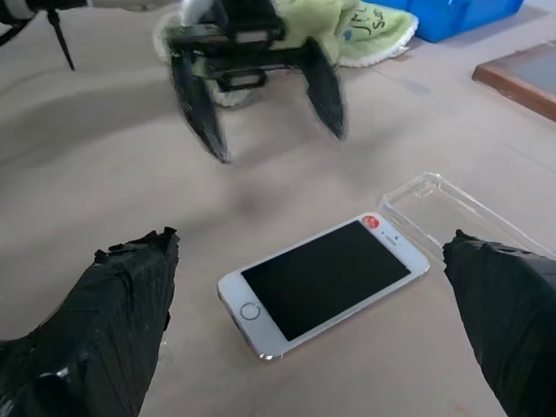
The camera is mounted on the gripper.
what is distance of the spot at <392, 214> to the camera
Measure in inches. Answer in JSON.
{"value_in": 10.5}

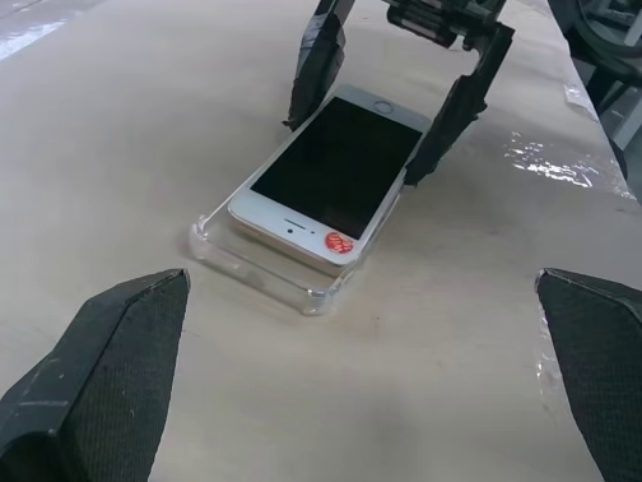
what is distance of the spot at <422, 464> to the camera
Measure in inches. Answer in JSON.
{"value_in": 5.3}

